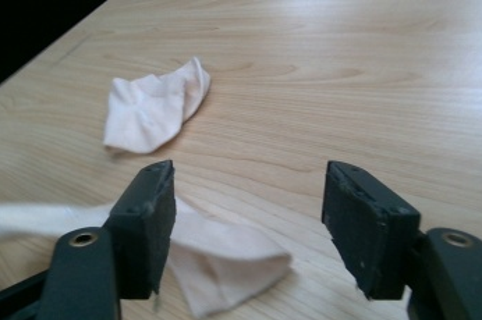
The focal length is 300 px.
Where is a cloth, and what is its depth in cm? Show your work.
Location: (155, 102)
Endpoints: (107, 122), (204, 96)
Size in pixels = √((204 - 107)² + (122 - 96)²) = 100 px
Physical size ≈ 8.4 cm
Distance from the camera = focal length × physical size / size in pixels = 300 × 8.4 / 100 = 25.2 cm
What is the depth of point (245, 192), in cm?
18.4
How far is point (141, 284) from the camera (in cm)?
7.4
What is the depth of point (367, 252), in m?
0.076
